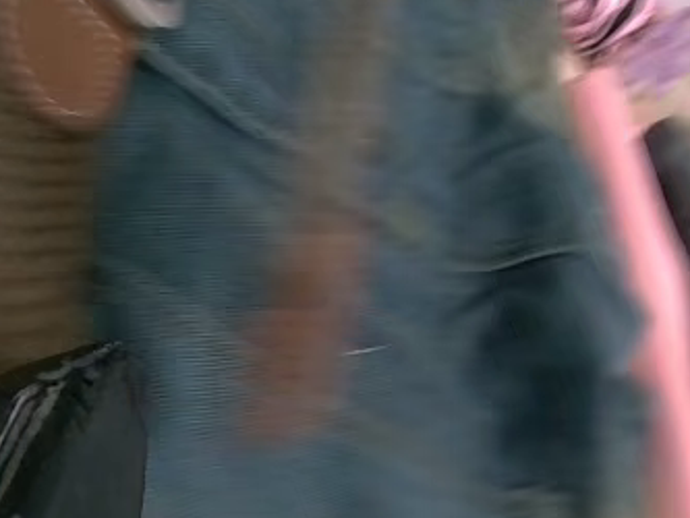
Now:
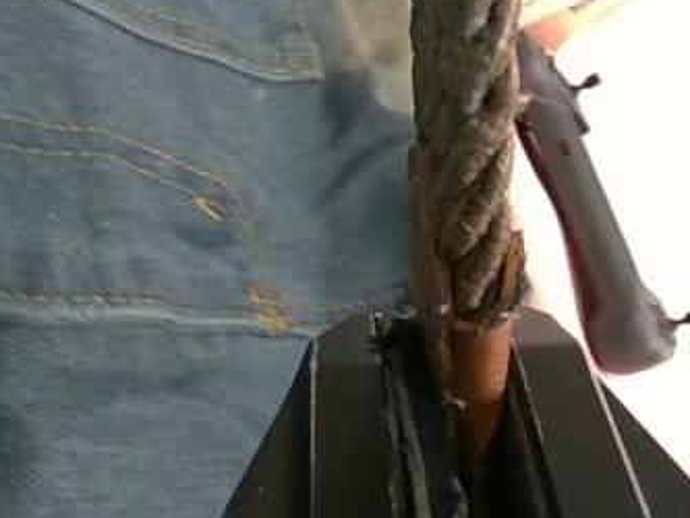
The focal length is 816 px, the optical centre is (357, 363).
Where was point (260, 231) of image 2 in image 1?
[405, 176]
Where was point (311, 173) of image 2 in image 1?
[455, 157]
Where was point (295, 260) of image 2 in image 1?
[429, 206]
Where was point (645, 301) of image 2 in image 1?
out of view
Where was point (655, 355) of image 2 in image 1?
out of view
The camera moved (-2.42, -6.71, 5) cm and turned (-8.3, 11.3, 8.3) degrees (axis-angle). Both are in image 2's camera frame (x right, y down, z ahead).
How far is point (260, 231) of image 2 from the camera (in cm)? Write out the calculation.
Same point in image 1: (405, 176)
Lens distortion: small
Without the rotation = (405, 176) rotated by (8.3, -11.3, -8.3) degrees = (204, 50)
Shift in y = 50 − 231 = -181 px
Pixels from centre = 50 − 363 = -313 px
Depth = (focal length × move down − pixels from centre × move ahead) / shift = (816 × (-6.71) − (-313) × 5) / (-181) = (-5475.36 − (-1565)) / (-181) = -3910.36 / (-181) = 21.6 cm
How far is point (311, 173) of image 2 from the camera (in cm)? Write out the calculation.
Same point in image 1: (455, 157)
Lens distortion: small
Without the rotation = (455, 157) rotated by (8.3, -11.3, -8.3) degrees = (253, 25)
Shift in y = 25 − 173 = -148 px
Pixels from centre = 25 − 363 = -338 px
Depth = (focal length × move down − pixels from centre × move ahead) / shift = (816 × (-6.71) − (-338) × 5) / (-148) = (-5475.36 − (-1690)) / (-148) = -3785.36 / (-148) = 25.6 cm
